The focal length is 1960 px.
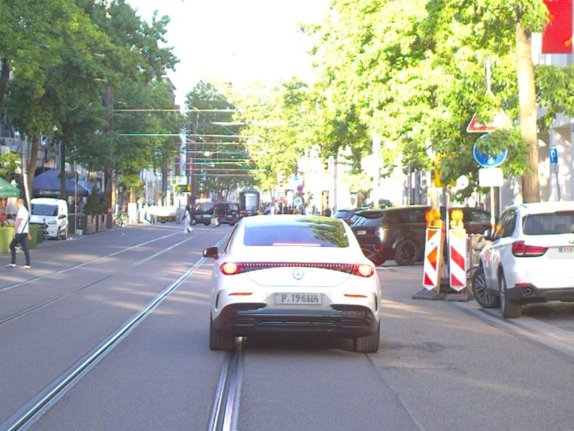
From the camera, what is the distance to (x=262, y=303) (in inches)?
779

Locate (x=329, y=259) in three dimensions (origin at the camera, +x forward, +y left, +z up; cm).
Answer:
(1992, -43, -44)

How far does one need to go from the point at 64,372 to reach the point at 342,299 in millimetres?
3179

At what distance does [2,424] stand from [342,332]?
22.1ft

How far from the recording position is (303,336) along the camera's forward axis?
20103 millimetres

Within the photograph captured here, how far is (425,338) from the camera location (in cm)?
2362

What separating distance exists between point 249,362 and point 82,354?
1.79 meters

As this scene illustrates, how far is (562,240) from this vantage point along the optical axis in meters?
28.9

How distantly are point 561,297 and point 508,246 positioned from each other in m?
1.97

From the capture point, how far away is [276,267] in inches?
783

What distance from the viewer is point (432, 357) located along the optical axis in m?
20.8

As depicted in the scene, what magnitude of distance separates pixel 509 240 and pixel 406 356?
11293mm

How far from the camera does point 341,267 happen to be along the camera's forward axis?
65.2 feet

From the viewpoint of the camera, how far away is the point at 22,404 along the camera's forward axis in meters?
15.2

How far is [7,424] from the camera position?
44.5 ft

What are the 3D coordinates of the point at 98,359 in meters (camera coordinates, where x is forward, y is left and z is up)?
(19.61, 1.89, -1.43)

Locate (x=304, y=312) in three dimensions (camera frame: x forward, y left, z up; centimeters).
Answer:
(1982, -18, -98)

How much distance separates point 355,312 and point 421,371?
1.34m
